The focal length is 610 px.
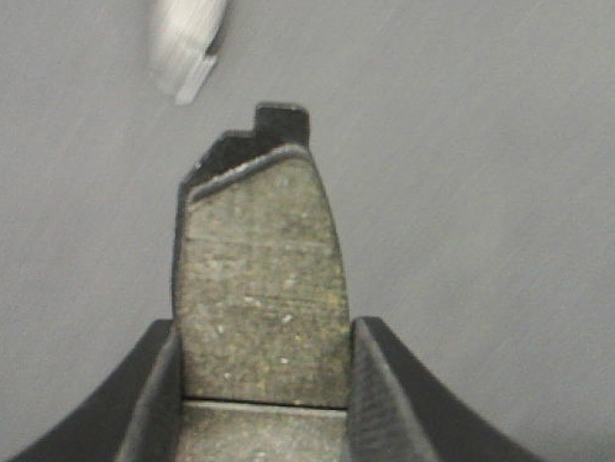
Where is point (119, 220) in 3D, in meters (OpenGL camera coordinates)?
(-0.097, 0.005, -0.310)

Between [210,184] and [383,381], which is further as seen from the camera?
[210,184]

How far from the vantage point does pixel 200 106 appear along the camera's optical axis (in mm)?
324

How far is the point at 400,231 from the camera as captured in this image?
324 millimetres

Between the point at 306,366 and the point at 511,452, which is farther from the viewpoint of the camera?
the point at 306,366

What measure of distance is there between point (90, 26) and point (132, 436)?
0.981ft

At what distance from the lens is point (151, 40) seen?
0.320 metres

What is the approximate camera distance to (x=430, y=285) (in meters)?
0.321

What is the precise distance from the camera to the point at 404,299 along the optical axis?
31.9 centimetres

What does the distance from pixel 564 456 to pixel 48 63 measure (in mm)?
333

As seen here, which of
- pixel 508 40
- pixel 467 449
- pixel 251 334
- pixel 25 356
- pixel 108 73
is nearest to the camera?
pixel 467 449

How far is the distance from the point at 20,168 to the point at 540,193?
0.900 feet

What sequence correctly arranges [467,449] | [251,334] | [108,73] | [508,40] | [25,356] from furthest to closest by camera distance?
[508,40] > [108,73] > [25,356] > [251,334] > [467,449]

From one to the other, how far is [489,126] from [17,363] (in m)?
0.273

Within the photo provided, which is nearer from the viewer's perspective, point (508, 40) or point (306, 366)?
point (306, 366)

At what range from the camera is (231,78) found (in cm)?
32.8

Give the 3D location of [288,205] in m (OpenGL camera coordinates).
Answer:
(-0.004, 0.005, -0.119)

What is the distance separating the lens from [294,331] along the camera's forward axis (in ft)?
0.381

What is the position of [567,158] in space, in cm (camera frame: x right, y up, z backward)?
(14.0, 3.9, -33.9)

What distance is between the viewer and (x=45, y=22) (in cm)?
32.4

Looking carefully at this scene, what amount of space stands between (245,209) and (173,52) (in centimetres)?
22.4

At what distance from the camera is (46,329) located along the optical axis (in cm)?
29.8
